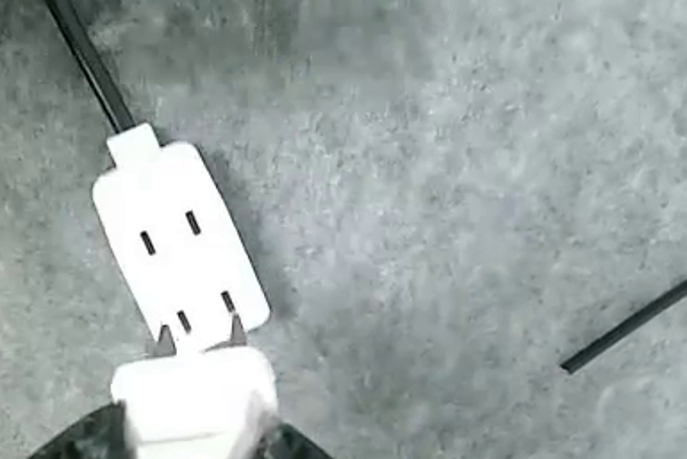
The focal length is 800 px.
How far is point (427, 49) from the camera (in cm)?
20.0
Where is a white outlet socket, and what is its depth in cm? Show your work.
Pixel: (179, 250)
Edges: (116, 263), (228, 213)
Size in pixels = √((228 - 116)² + (263 - 213)²) = 123 px
True size ≈ 2.9 cm
Depth = focal length · true size / size in pixels = 800 · 2.9 / 123 = 18.9 cm
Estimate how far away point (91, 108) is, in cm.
19.7
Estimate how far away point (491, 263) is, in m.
0.218
